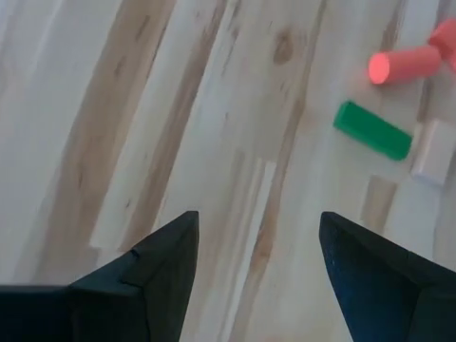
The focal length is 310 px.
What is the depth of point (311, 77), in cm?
30.1
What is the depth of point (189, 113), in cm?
27.4
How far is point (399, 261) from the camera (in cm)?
7.0
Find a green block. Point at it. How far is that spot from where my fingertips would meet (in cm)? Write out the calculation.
Where the fingertips would meet: pixel (265, 227), depth ~ 11.0 cm
Green block: pixel (358, 122), depth ~ 29.1 cm
Forward = object depth - fingertip depth = 29.1 - 11.0 = 18.1 cm
Right of the fingertips ~ 10.5 cm
Down from the fingertips ~ -6.8 cm
Distance = sqrt(forward**2 + right**2 + down**2) = sqrt(18.1**2 + 10.5**2 + (-6.8)**2) = 22.0 cm
